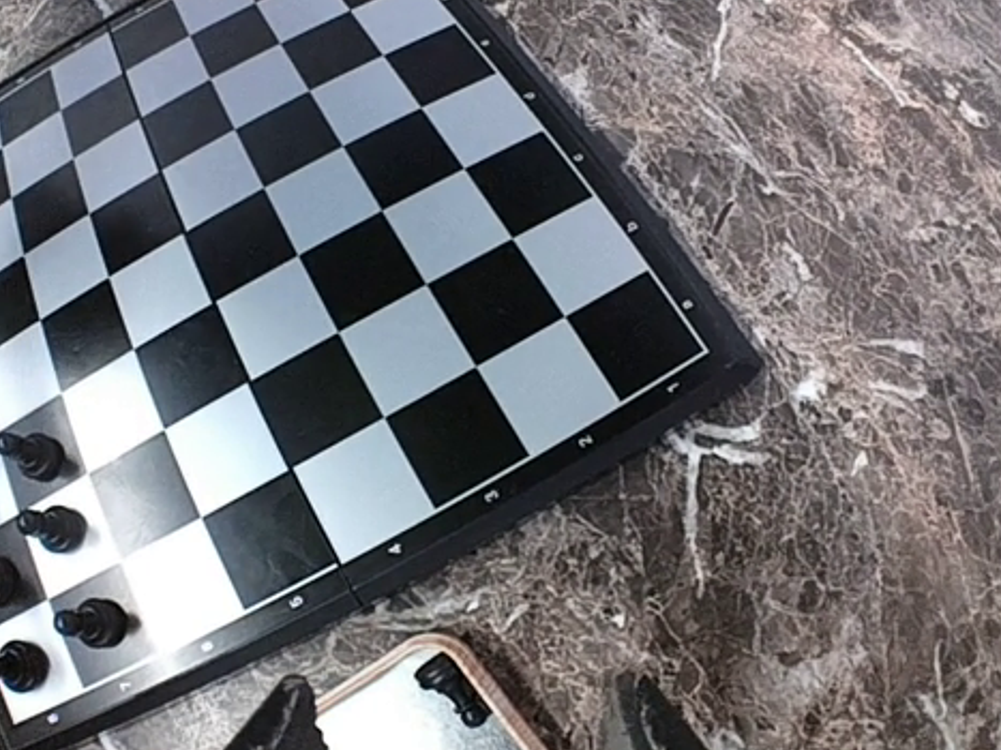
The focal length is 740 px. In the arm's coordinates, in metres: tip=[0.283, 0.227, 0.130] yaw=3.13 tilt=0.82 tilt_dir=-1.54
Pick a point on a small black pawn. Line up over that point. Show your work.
Small black pawn: at (39, 455)
Spot straight below the gripper: (481, 661)
Gap right in the image ≈ -0.145 m
Gap up in the image ≈ 0.056 m
Image right, in the arm's axes = (cos(yaw), sin(yaw)) = (cos(3.13), sin(3.13)) = (-1.000, 0.012)
Image up, in the arm's axes = (-sin(yaw), cos(yaw)) = (-0.012, -1.000)
Move = gap right × image right + gap up × image up = -0.145 × (-1.000, 0.012) + 0.056 × (-0.012, -1.000) = (0.144, -0.058) m
Target = tip + move = (0.283, 0.227) + (0.144, -0.058) = (0.427, 0.169) m
Distance to move = √(0.144² + (-0.058)²) = 0.155 m
Lined up already (within 0.02 m)? 0.155 ≥ 0.02, so no
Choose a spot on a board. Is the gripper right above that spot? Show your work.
Board: at (288, 249)
Spot straight below the gripper: (481, 661)
Gap right in the image ≈ -0.064 m
Gap up in the image ≈ 0.129 m
Image right, in the arm's axes = (cos(yaw), sin(yaw)) = (cos(3.13), sin(3.13)) = (-1.000, 0.012)
Image up, in the arm's axes = (-sin(yaw), cos(yaw)) = (-0.012, -1.000)
Move = gap right × image right + gap up × image up = -0.064 × (-1.000, 0.012) + 0.129 × (-0.012, -1.000) = (0.062, -0.130) m
Target = tip + move = (0.283, 0.227) + (0.062, -0.130) = (0.345, 0.097) m
Distance to move = √(0.062² + (-0.130)²) = 0.144 m
Lined up (within 0.02 m)? 0.144 ≥ 0.02, so no
